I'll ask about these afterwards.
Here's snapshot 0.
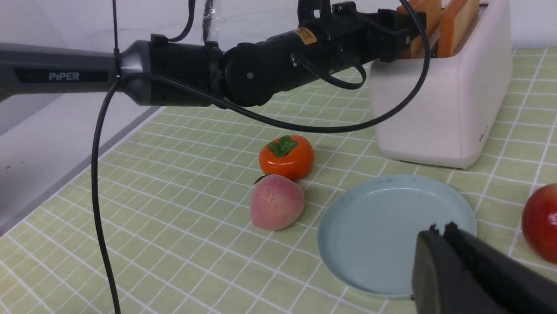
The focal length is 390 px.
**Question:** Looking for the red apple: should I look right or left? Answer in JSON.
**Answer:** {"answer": "right"}

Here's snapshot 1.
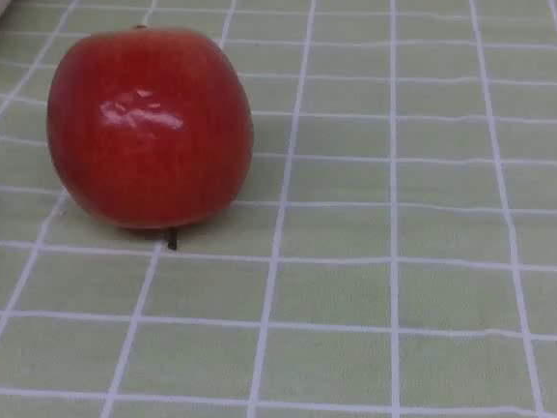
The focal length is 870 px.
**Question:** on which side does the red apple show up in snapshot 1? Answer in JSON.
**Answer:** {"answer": "left"}

